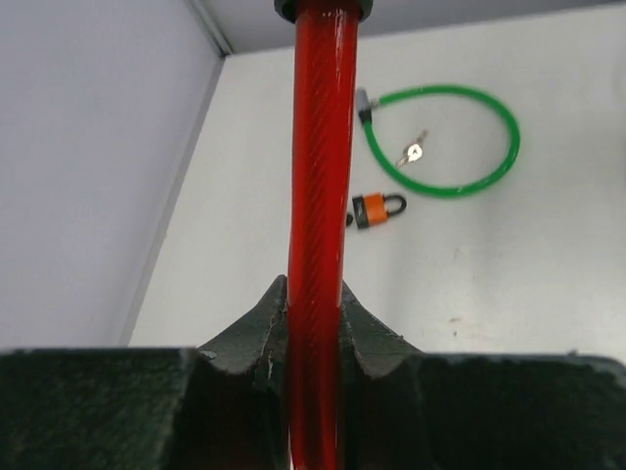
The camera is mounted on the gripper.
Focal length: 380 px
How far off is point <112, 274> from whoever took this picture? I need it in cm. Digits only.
59.0

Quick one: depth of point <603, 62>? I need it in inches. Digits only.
20.6

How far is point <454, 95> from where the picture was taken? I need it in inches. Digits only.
22.7

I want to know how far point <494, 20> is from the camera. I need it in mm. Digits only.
639

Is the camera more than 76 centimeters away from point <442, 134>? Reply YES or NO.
NO

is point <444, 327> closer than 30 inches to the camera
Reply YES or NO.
YES

